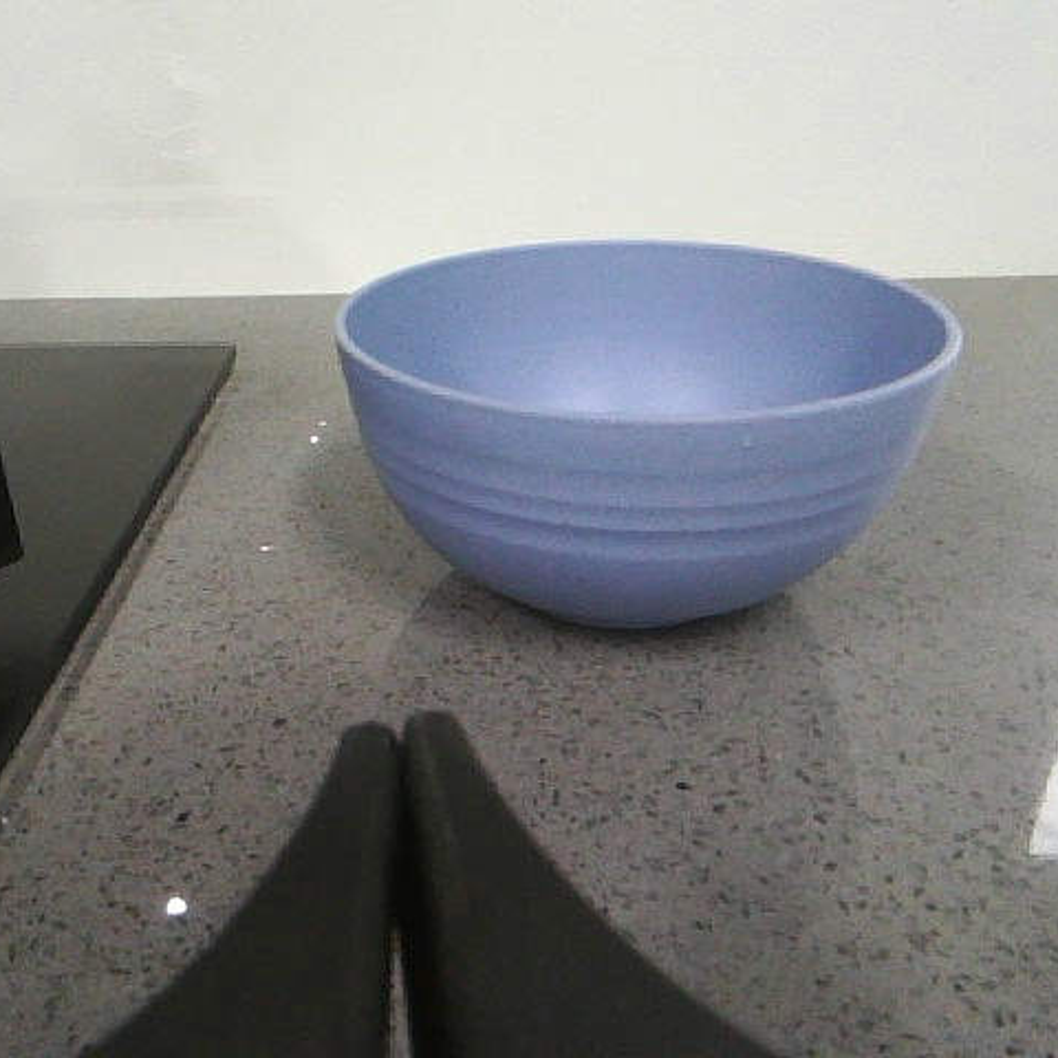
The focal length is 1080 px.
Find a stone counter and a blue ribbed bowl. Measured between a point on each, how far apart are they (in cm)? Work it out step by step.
Stone counter: pixel (750, 770), depth ≈ 22.6 cm
Blue ribbed bowl: pixel (653, 422), depth ≈ 20.5 cm
Difference in the image plane ≈ 7.5 cm
Depth difference = 22.6 − 20.5 = 2.1 cm
Total distance = √(difference in the image plane² + depth difference²) = √(7.5² + 2.1²) = 7.8 cm
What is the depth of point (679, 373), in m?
0.342
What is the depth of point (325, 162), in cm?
55.1
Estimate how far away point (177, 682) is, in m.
0.261
